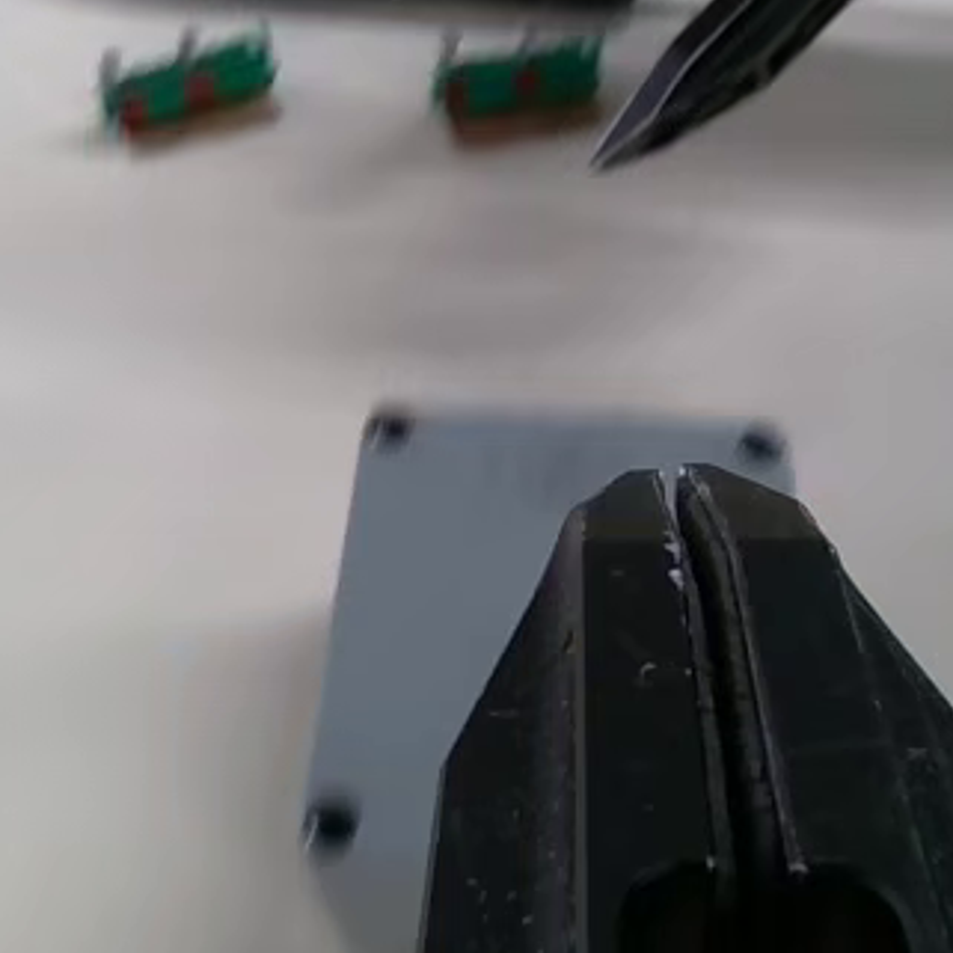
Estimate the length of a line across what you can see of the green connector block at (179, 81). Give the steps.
True size: about 4.7 cm
Opposite edges: (102, 100), (272, 59)
Size in the image = sqrt((272 - 102)^2 + (100 - 59)^2) = 175 px
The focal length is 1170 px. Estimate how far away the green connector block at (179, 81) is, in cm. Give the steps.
Distance = focal length * true size / size in the image = 1170 * 4.7 / 175 = 31.4 cm
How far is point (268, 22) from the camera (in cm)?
35.6
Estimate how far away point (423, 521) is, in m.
0.19
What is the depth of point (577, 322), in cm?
28.5
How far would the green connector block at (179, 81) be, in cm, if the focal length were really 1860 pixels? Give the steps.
Distance = focal length * true size / size in the image = 1860 * 4.7 / 175 = 50.0 cm
